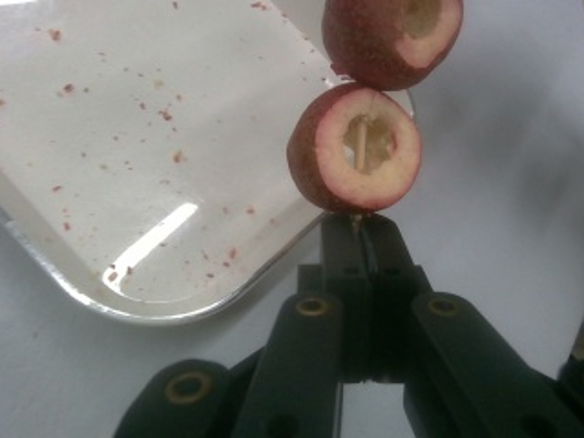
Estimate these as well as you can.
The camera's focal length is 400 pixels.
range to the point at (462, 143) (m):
0.201
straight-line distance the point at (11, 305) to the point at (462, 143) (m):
0.197
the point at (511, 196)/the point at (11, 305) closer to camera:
point at (11, 305)
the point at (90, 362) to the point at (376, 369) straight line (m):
0.075
